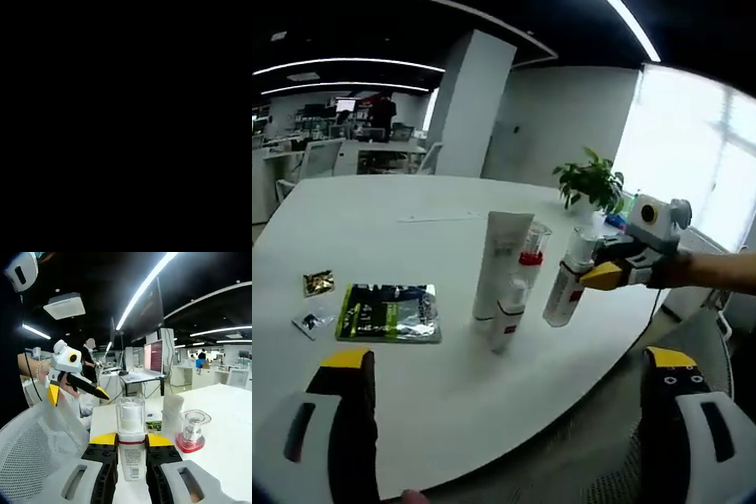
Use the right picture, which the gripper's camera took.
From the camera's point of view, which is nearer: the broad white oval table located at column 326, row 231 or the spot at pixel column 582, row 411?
The spot at pixel column 582, row 411, it seems.
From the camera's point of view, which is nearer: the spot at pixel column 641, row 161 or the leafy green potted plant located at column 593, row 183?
The leafy green potted plant located at column 593, row 183, it seems.
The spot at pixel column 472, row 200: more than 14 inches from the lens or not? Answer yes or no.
yes
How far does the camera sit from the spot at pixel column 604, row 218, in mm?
The camera is 1263 millimetres from the spot at pixel column 604, row 218.
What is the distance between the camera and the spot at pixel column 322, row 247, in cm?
37.5 centimetres.
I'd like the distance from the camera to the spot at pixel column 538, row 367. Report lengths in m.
Approximately 0.286 metres.
